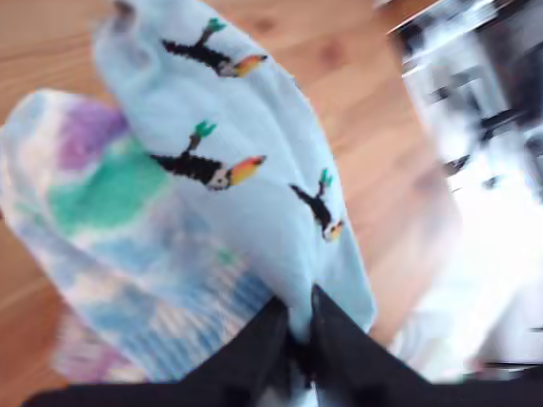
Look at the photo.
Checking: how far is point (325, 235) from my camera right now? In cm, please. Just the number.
13.1
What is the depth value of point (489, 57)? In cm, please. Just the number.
289.6
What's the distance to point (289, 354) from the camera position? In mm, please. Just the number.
114
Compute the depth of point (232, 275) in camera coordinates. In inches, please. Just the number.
5.0
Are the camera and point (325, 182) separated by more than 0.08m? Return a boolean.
True
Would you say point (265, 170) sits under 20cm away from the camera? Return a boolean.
True
